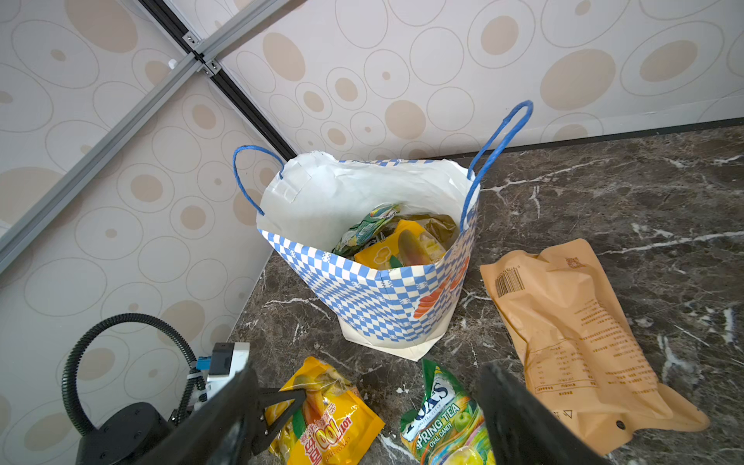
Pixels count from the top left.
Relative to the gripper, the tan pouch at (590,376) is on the right.
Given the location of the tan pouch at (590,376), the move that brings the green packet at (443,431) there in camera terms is 15 cm right, 8 cm up and 3 cm back.
